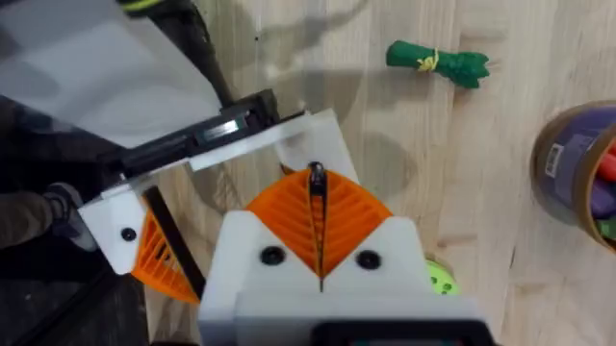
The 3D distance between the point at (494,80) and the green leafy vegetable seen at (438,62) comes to 68 millimeters.
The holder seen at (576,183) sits 305 millimeters from the camera.
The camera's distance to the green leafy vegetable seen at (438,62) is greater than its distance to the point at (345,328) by 256 millimeters.
